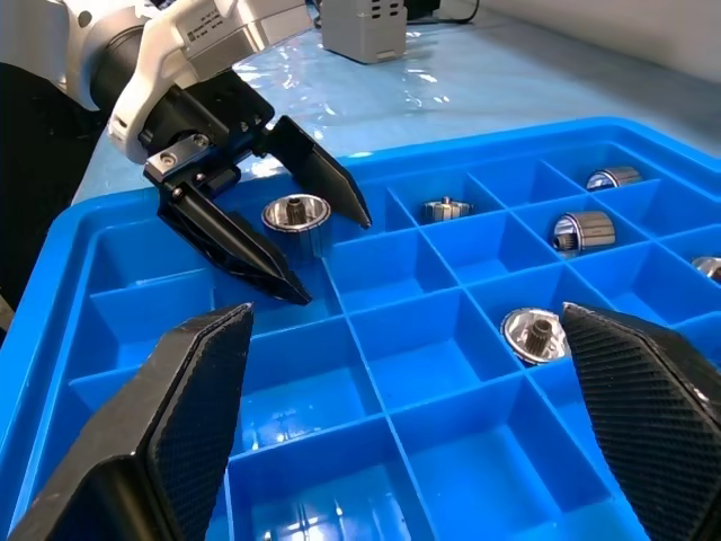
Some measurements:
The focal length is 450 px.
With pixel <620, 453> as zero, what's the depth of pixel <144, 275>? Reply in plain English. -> It's 15.2 cm deeper.
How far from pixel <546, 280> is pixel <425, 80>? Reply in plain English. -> Best guess: 40.6 cm.
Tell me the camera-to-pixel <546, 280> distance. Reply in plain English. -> Roughly 21.1 cm.
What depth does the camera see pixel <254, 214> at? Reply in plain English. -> Estimated at 24.3 cm.
